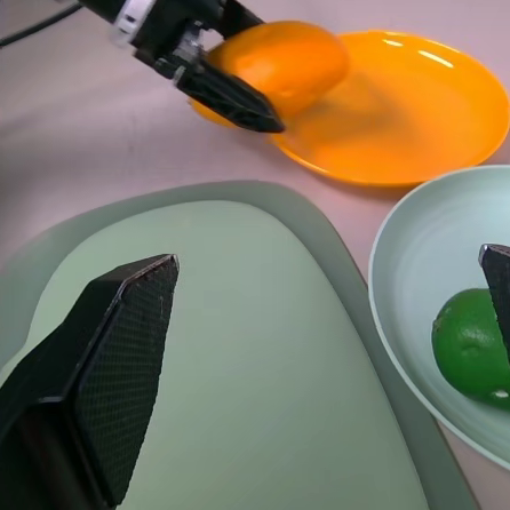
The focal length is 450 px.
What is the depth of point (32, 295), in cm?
26.1
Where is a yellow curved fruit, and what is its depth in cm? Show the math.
Pixel: (293, 61)
Opposite edges: (248, 30), (328, 91)
Span in pixels = √((328 − 248)² + (91 − 30)²) = 101 px
True span ≈ 6.4 cm
Distance from the camera = focal length × true span / span in pixels = 450 × 6.4 / 101 = 28.5 cm
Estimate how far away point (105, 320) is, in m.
0.07
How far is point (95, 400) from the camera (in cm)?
6.3
